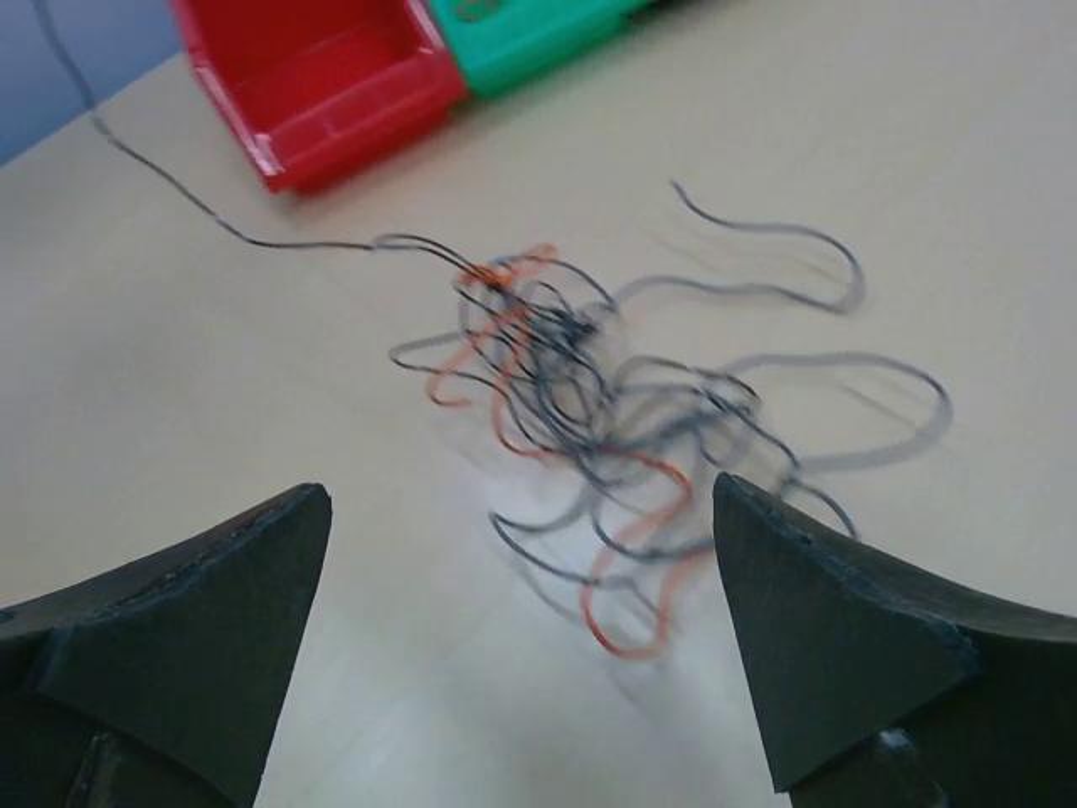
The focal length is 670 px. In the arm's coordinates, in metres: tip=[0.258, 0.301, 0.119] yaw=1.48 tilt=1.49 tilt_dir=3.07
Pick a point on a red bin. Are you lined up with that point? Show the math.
Red bin: pixel (372, 51)
Where the gripper would land, going straight down: (585, 626)
Offset right in the picture ≈ -0.125 m
Offset up in the picture ≈ 0.386 m
Picture right, in the arm's axes = (cos(yaw), sin(yaw)) = (cos(1.48), sin(1.48)) = (0.091, 0.996)
Picture up, in the arm's axes = (-sin(yaw), cos(yaw)) = (-0.996, 0.091)
Move = offset right * picture right + offset up * picture up = -0.125 * (0.091, 0.996) + 0.386 * (-0.996, 0.091) = (-0.396, -0.089) m
Goal = tip + move = (0.258, 0.301) + (-0.396, -0.089) = (-0.138, 0.212) m
Distance to move = sqrt((-0.396)^2 + (-0.089)^2) = 0.406 m
Lined up (within 0.02 m)? 0.406 >= 0.02, so no
